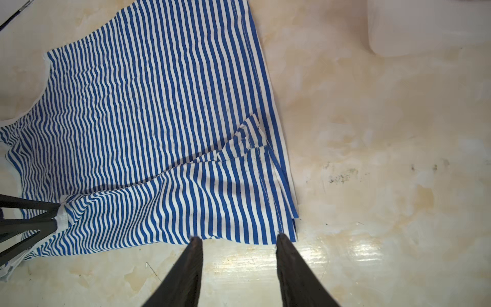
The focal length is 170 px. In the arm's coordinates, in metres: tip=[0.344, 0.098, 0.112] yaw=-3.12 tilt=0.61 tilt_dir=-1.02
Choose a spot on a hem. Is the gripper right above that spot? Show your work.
Hem: at (265, 186)
Spot straight below the gripper: (266, 201)
Gap right in the image ≈ -0.001 m
Gap up in the image ≈ 0.015 m
Image right, in the arm's axes = (cos(yaw), sin(yaw)) = (cos(-3.12), sin(-3.12)) = (-1.000, -0.022)
Image up, in the arm's axes = (-sin(yaw), cos(yaw)) = (0.022, -1.000)
Move = gap right * image right + gap up * image up = -0.001 * (-1.000, -0.022) + 0.015 * (0.022, -1.000) = (0.001, -0.015) m
Goal = tip + move = (0.344, 0.098) + (0.001, -0.015) = (0.345, 0.083) m
Distance to move = sqrt(0.001^2 + (-0.015)^2) = 0.015 m
Lined up (within 0.02 m)? 0.015 < 0.02, so yes
